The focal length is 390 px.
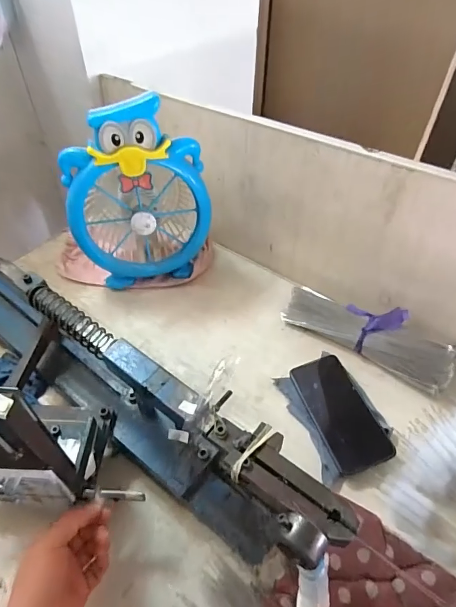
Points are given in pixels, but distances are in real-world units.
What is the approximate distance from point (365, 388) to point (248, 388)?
173 millimetres

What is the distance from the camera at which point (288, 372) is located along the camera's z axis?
579 mm

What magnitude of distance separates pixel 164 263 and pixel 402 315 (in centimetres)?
41.3

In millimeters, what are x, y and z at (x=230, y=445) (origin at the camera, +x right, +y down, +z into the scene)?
(2, 131, 358)

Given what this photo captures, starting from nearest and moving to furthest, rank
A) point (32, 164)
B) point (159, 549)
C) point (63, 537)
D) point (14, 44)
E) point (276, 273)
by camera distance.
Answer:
point (63, 537), point (159, 549), point (276, 273), point (14, 44), point (32, 164)

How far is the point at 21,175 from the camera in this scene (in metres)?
1.089

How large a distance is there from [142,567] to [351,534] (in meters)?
0.255

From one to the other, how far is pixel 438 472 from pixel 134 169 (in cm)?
56.4

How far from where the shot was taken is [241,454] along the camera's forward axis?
0.345 meters

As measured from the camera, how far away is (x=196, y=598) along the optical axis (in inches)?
15.91

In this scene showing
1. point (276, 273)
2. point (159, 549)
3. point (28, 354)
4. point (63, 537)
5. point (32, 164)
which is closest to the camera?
point (63, 537)

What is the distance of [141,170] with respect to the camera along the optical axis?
57.4 cm

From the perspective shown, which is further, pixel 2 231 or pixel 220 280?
pixel 2 231

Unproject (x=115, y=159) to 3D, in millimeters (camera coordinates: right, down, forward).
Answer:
(-160, -205, 553)

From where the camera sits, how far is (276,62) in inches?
58.12

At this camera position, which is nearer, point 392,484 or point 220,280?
point 392,484

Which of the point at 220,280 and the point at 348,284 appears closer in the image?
the point at 348,284

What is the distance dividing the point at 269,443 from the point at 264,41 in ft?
5.229

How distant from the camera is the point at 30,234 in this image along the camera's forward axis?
1186mm

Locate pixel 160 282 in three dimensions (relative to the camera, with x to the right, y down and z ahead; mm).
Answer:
(-128, -40, 733)

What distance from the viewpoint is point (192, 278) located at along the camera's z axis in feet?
2.372

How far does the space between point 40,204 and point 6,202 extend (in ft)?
0.312

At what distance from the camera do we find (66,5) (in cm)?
66.7
